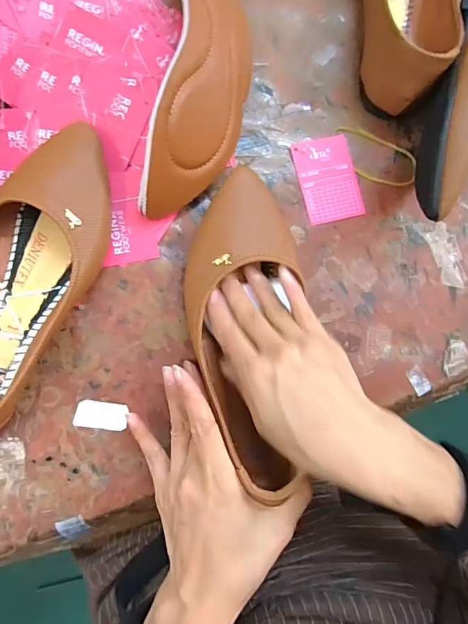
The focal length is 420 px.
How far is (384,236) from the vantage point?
37.7 cm

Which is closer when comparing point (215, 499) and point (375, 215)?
point (215, 499)

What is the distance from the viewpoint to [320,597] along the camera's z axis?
0.306m

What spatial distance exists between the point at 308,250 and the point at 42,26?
0.285 metres

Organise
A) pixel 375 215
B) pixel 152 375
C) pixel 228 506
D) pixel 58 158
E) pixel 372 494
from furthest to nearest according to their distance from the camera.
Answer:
pixel 375 215 > pixel 152 375 > pixel 58 158 > pixel 228 506 > pixel 372 494

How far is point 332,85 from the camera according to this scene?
378 millimetres

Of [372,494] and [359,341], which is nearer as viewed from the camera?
[372,494]

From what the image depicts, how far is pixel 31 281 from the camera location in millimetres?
322

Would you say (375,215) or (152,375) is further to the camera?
(375,215)

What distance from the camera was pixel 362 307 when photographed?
36.8 cm

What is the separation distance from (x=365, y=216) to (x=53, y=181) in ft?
0.857

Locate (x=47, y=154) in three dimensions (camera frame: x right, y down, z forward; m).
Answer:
(-0.138, -0.117, 0.303)

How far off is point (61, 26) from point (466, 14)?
1.104ft

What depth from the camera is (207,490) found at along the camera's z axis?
0.276 meters

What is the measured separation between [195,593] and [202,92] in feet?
1.125

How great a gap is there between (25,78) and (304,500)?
38.7 cm

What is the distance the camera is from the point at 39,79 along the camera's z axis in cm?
32.3

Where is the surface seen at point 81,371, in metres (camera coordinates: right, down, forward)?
(-0.121, 0.047, 0.331)

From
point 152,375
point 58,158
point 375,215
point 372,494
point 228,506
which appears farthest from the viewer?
point 375,215

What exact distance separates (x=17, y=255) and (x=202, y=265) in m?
0.145

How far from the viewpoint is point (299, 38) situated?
377 mm

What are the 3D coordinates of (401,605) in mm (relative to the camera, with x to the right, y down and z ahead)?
(121, 211, 309)

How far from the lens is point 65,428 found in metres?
0.325
